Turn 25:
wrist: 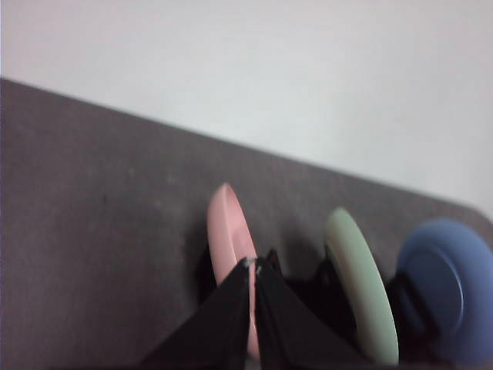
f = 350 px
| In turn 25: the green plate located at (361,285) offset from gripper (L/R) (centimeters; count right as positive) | 11.1 |
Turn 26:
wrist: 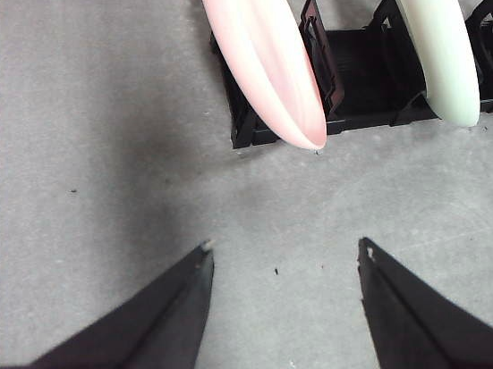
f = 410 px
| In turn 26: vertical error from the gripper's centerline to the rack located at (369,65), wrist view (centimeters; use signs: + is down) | -0.7 |
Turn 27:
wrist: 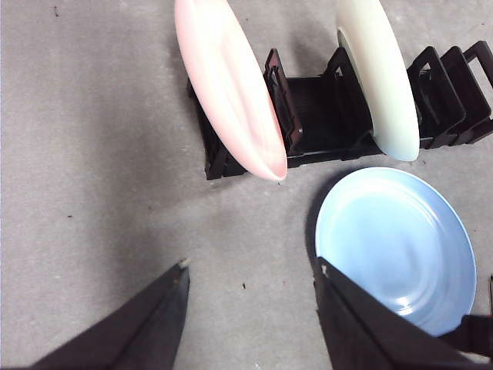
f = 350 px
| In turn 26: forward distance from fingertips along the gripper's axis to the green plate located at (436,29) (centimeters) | 20.7 |
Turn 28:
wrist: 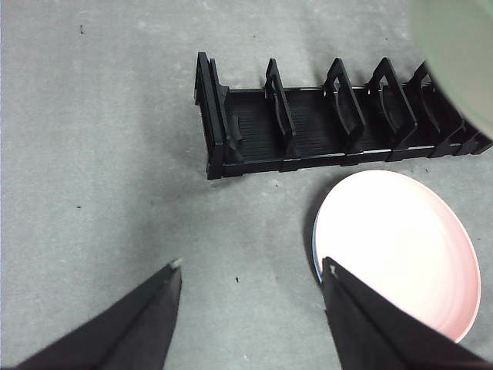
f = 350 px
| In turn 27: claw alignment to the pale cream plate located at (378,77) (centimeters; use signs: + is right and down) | [10.7, -5.2] |
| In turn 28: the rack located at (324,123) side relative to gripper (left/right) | right |
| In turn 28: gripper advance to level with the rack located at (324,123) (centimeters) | 35.7 |
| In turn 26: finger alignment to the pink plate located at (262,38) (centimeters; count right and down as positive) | [-2.1, -4.4] |
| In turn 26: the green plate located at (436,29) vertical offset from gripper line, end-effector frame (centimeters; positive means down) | -5.3 |
